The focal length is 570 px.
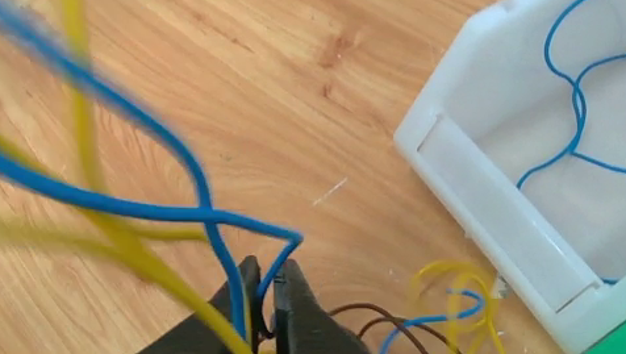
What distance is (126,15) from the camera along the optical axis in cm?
39.5

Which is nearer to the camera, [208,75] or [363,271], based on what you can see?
[363,271]

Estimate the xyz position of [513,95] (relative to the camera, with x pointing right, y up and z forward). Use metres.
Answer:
(0.095, 0.038, 0.273)

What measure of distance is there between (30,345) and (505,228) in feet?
0.77

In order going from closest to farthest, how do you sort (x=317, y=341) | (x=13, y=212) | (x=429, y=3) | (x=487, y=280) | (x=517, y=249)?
(x=317, y=341) < (x=517, y=249) < (x=487, y=280) < (x=13, y=212) < (x=429, y=3)

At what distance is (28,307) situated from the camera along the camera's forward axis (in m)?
0.29

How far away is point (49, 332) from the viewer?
10.99 inches

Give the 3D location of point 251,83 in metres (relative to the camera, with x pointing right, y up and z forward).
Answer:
(-0.037, 0.056, 0.340)

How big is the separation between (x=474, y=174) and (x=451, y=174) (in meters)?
0.01

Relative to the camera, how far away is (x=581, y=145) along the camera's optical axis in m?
0.28

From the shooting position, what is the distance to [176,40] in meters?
0.37

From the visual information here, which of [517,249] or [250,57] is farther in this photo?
[250,57]

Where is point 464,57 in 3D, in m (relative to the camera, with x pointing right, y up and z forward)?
(0.062, 0.049, 0.235)

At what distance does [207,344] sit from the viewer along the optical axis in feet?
0.29

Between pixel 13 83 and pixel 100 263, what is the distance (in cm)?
16.7

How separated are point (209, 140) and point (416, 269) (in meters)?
0.14

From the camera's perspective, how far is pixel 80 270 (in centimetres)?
29.5

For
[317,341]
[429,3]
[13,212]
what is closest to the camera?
[317,341]

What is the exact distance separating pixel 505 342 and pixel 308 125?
15.1 cm

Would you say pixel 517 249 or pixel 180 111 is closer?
pixel 517 249

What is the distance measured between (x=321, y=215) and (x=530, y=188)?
10.1 centimetres

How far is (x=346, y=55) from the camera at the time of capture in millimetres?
338

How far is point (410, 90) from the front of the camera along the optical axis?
317mm
